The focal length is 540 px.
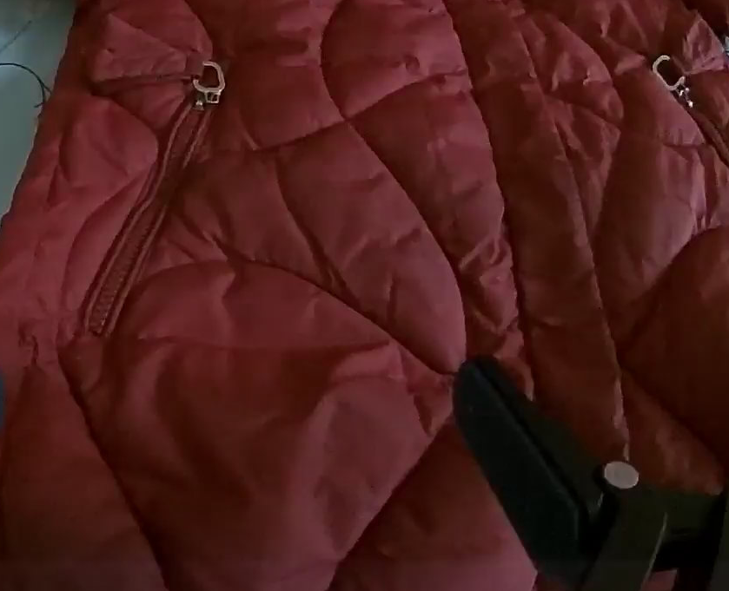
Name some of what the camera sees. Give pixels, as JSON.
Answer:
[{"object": "red quilted coat", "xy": [341, 159]}]

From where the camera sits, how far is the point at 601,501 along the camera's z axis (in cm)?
7.8

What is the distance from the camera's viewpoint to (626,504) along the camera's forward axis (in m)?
0.075

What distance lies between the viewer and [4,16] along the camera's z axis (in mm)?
293

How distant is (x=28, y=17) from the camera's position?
295mm
